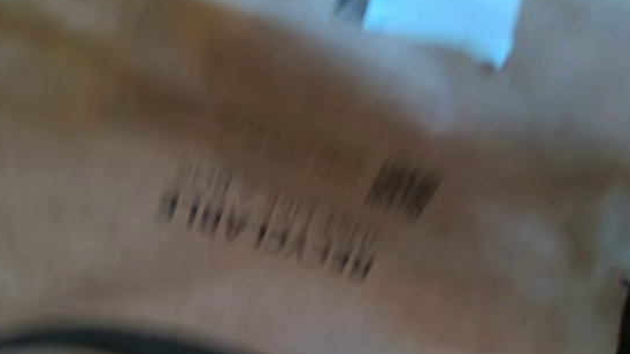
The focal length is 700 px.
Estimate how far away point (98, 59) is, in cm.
29.5
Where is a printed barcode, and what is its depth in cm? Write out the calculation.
Pixel: (402, 189)
Opposite edges: (376, 177), (428, 202)
Span in the image = sqrt((428 - 376)**2 + (202 - 177)**2) = 58 px
Physical span ~ 2.6 cm
Depth = focal length * physical span / span in the image = 700 * 2.6 / 58 = 31.4 cm
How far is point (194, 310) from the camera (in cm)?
32.7
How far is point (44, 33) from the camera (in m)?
0.29
